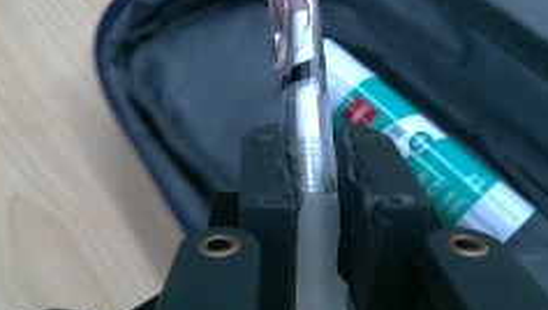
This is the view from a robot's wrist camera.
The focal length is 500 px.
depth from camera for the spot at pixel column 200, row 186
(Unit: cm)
I'd estimate 17.1cm.
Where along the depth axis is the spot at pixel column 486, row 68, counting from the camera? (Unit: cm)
18.5cm from the camera.
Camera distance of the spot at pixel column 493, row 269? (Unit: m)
0.065m or so.
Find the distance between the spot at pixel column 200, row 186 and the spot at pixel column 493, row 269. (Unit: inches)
Just about 4.7in.
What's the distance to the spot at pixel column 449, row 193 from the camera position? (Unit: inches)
The spot at pixel column 449, row 193 sits about 6.4in away.
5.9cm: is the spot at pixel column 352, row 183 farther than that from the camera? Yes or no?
Yes.
